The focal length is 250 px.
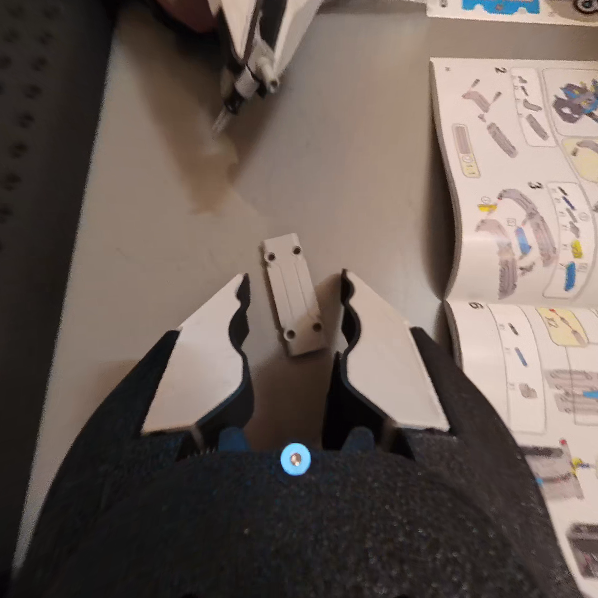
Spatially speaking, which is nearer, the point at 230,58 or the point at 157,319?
the point at 230,58

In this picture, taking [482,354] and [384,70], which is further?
[384,70]

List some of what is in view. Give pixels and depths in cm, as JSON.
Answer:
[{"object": "open instruction booklet", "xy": [518, 226], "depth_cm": 13.8}, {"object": "grey table", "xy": [161, 226], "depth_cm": 16.6}]

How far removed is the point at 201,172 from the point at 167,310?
97mm

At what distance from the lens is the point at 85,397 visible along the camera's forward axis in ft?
0.482

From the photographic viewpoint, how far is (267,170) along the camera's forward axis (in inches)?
6.77

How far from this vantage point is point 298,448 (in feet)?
0.184

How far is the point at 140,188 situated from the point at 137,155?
2.5cm

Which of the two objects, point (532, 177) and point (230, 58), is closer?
point (230, 58)

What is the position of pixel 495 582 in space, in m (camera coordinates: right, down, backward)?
(0.029, 0.042, -0.037)

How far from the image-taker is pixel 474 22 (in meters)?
0.190

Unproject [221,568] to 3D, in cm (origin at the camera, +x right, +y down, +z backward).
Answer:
(-1.2, 4.2, -3.9)

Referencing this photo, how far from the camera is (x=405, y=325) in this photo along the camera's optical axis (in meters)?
0.093

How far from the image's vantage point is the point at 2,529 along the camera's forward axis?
129 mm

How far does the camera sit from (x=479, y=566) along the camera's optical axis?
0.039 m

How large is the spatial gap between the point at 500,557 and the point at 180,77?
0.279 m

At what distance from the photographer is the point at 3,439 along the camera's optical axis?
132 millimetres

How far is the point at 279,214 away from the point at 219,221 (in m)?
0.040
